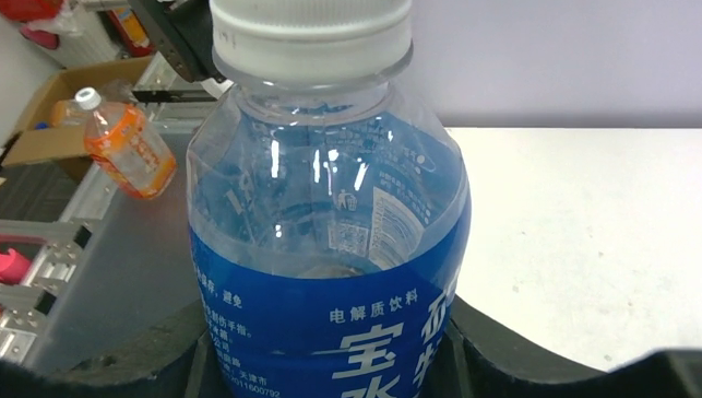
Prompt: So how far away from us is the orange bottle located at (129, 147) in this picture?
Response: 72.9 centimetres

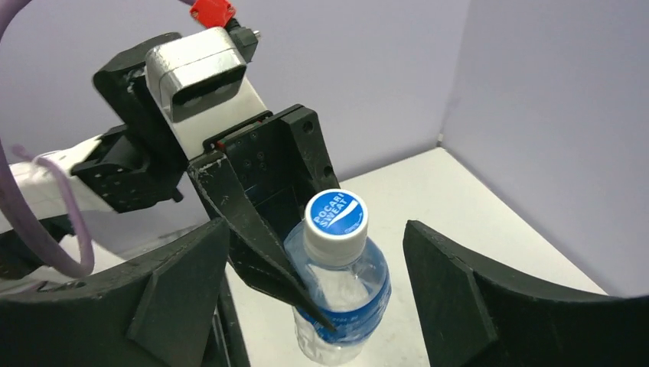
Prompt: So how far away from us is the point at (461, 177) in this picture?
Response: 92.4 centimetres

